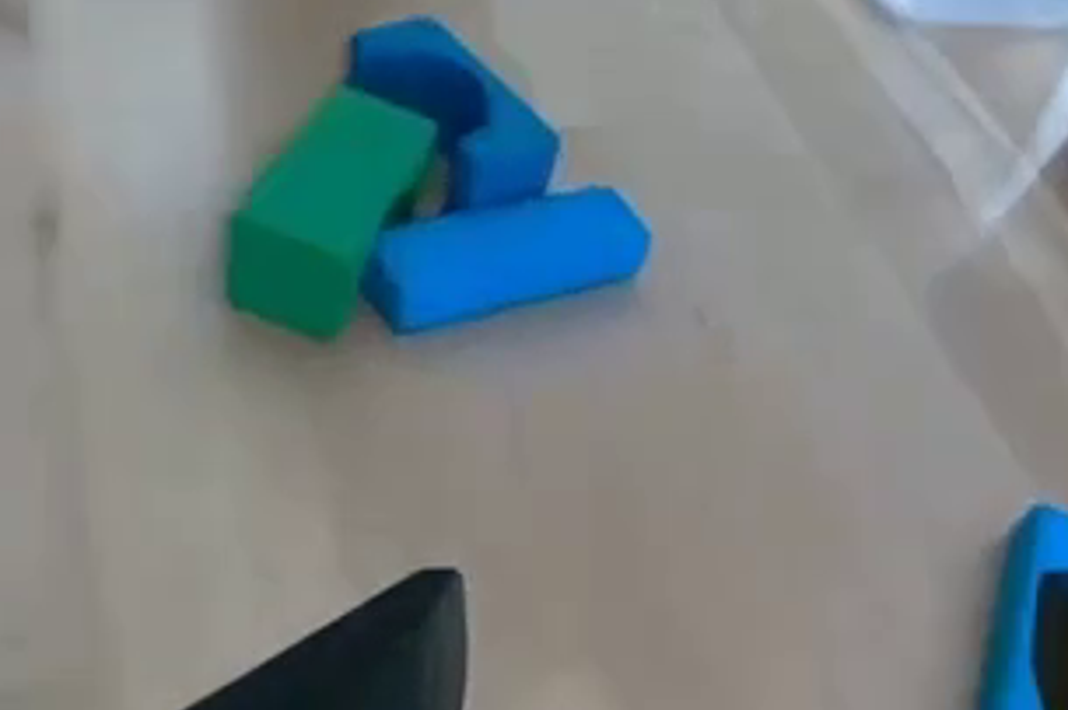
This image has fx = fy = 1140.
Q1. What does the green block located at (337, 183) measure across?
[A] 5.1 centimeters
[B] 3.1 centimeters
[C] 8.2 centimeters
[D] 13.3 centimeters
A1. B

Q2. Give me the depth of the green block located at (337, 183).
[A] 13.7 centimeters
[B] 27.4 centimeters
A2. B

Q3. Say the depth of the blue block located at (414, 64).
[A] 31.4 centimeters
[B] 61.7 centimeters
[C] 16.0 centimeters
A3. A

